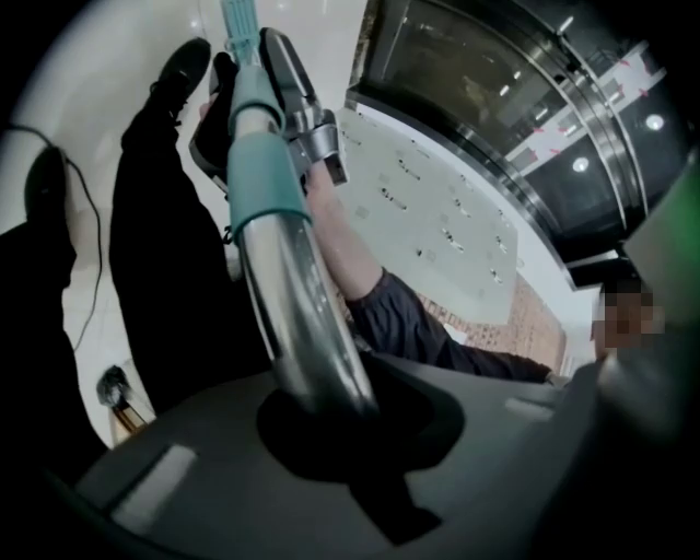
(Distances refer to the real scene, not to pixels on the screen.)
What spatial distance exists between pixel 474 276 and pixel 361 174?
863mm

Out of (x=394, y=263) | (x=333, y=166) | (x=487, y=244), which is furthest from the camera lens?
(x=487, y=244)

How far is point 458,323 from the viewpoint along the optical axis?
0.788 metres

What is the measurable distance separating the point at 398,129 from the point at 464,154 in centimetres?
48.5

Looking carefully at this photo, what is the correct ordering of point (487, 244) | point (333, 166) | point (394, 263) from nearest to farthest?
point (333, 166)
point (394, 263)
point (487, 244)

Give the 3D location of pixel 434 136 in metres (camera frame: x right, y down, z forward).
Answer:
(0.557, -0.956, 0.824)

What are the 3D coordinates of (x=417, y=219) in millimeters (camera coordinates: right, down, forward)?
(352, -320, 817)

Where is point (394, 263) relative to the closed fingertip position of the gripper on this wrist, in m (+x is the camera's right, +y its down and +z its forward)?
(0.196, -0.130, 0.653)

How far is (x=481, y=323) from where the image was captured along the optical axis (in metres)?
0.817

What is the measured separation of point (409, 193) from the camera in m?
0.833

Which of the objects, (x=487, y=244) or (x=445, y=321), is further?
(x=487, y=244)

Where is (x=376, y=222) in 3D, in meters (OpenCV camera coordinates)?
(0.125, -0.276, 0.773)

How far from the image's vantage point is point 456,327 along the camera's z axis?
0.783 metres

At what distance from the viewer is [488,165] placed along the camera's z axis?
0.848 meters

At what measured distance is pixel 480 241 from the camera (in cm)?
88.6

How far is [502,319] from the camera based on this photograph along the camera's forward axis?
33.52 inches

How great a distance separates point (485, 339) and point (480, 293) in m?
0.287

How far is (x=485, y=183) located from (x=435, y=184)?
1.555 feet

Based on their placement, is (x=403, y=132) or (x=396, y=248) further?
(x=403, y=132)

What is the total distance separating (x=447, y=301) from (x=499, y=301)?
0.466 metres

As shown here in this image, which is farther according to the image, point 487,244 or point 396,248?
point 487,244

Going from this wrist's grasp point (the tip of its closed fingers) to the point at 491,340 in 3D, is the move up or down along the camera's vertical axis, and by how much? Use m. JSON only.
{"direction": "down", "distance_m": 0.336}

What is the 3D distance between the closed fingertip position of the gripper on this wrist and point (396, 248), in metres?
0.725

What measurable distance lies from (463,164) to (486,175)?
0.612 ft

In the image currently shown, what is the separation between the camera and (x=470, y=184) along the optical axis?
3.122 feet

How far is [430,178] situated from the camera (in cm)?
88.0

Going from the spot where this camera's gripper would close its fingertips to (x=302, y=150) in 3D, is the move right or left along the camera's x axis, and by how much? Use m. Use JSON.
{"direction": "left", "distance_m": 0.055}
